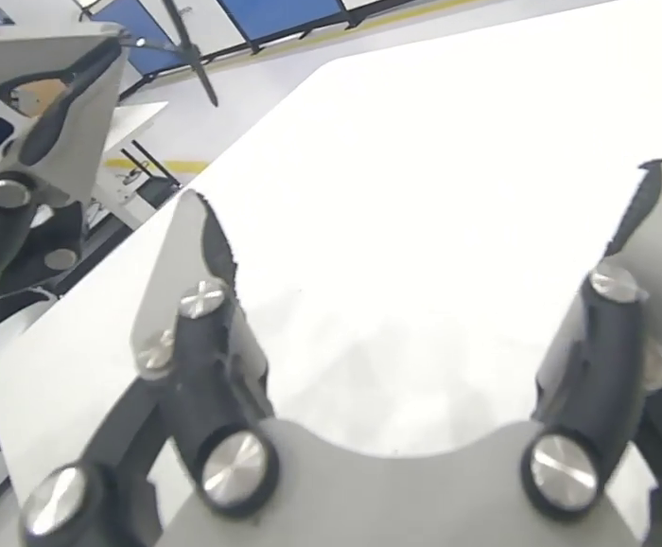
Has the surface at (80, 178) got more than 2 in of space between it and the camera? yes
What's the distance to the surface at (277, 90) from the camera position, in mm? The depth is 2659 mm.
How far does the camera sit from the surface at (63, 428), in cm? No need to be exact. Roughly 38 cm.
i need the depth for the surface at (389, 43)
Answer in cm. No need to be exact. The surface at (389, 43) sits about 221 cm away.
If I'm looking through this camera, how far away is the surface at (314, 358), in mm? It's roughly 284 mm from the lens.
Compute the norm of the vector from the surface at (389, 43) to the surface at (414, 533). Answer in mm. Around 2553 mm.
